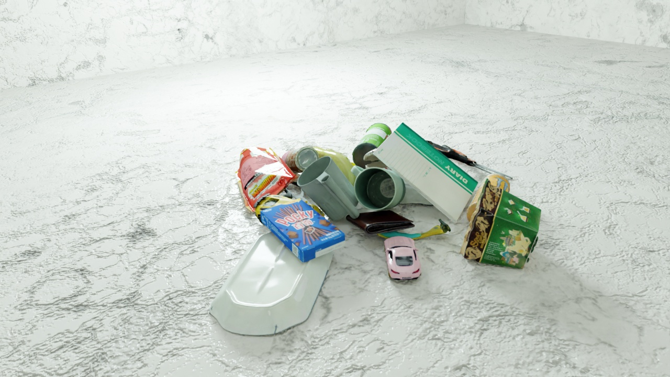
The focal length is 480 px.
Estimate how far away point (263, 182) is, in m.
1.06
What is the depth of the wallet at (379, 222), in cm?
90.9
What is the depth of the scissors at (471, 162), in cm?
114.1
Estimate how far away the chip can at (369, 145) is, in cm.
118.7
